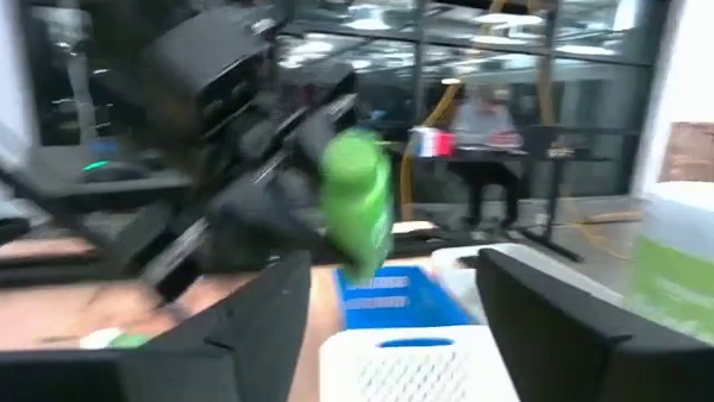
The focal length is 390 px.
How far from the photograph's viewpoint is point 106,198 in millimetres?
785

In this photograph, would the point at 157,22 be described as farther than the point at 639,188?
No

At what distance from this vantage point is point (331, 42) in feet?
10.859

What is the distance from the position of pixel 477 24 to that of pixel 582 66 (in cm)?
124.7

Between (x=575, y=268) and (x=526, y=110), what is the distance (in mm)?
1772

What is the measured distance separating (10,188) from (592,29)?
4.608 meters

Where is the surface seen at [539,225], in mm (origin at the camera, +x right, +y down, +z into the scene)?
(1691, 225, 3533)

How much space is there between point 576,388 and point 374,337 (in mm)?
247

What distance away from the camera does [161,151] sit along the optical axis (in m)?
0.249

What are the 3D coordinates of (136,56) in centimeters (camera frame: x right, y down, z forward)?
(-12.6, -8.3, 22.1)

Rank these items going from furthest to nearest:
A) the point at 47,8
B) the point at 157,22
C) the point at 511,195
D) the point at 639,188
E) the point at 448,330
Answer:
1. the point at 639,188
2. the point at 511,195
3. the point at 47,8
4. the point at 448,330
5. the point at 157,22

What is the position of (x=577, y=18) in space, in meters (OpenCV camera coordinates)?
(2.161, -1.787, 3.688)

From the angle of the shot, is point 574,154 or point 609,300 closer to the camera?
point 609,300

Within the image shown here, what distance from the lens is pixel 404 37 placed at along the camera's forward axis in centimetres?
340.3

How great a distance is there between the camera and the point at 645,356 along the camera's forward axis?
0.170 feet

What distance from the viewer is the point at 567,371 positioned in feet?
0.223

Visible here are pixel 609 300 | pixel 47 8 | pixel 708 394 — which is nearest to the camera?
pixel 708 394

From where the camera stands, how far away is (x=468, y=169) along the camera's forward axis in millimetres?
3073

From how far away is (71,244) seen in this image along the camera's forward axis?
2.042 feet

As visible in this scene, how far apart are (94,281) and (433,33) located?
3.502 m

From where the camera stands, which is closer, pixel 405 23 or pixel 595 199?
pixel 405 23

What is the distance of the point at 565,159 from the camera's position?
278.8 centimetres

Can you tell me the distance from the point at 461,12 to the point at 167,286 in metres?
3.836
